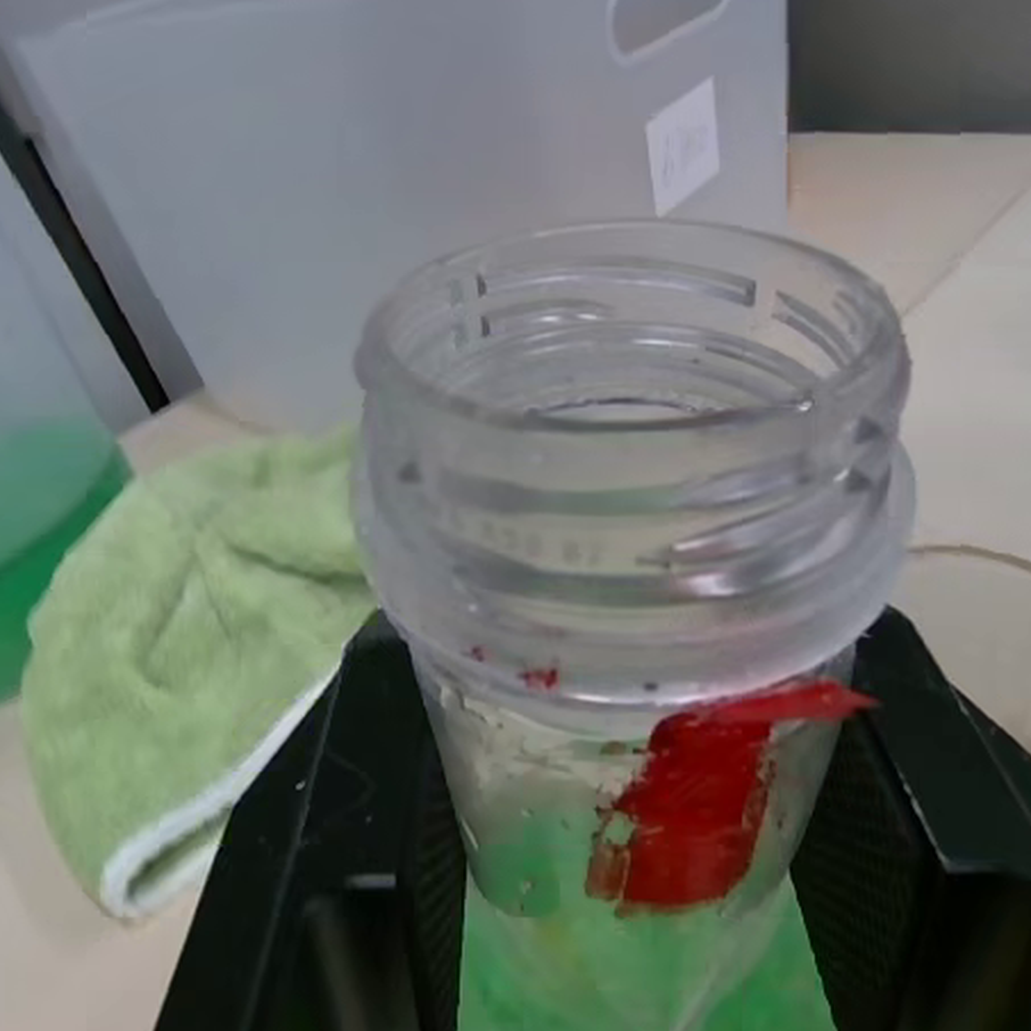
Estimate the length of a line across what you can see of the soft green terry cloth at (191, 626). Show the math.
Real size ≈ 19.7 cm
Edge pixels: (55, 839), (311, 441)
Size in pixels = sqrt((311 - 55)^2 + (839 - 441)^2) = 473 px
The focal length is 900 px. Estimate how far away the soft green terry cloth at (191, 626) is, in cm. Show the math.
Distance from the camera = focal length * real size / size in pixels = 900 * 19.7 / 473 = 37.5 cm
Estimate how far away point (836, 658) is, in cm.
6.3
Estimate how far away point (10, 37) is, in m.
0.494
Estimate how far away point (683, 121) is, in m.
0.362
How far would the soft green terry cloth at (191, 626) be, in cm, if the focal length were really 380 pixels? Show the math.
Distance from the camera = focal length * real size / size in pixels = 380 * 19.7 / 473 = 15.8 cm
